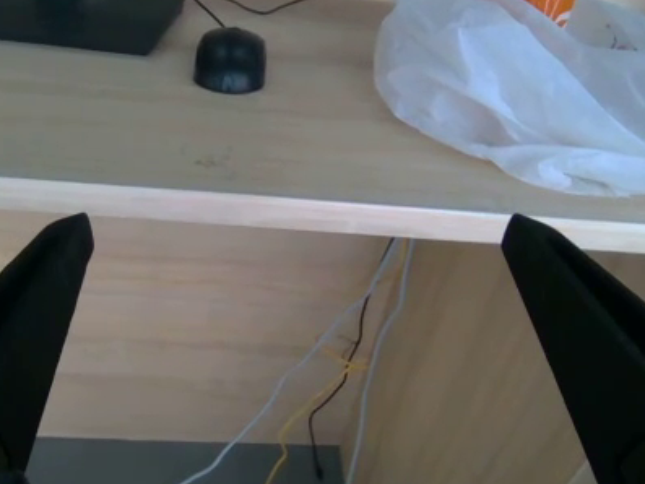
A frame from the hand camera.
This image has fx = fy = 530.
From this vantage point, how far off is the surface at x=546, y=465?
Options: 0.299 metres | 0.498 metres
0.498 metres
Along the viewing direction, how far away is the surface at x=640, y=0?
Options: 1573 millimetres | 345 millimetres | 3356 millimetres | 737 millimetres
737 millimetres
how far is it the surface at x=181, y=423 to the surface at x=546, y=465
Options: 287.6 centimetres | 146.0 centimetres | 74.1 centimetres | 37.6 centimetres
74.1 centimetres
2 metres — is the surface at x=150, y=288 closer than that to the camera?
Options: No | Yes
Yes
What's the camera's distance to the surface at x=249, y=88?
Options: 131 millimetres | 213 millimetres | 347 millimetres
347 millimetres
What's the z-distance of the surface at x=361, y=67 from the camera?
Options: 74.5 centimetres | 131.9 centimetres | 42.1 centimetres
42.1 centimetres
